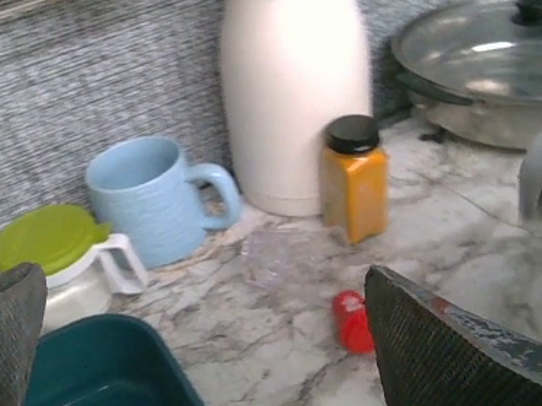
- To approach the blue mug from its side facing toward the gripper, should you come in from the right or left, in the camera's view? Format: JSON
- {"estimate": "right"}
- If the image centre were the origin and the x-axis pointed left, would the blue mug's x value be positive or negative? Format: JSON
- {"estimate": "positive"}
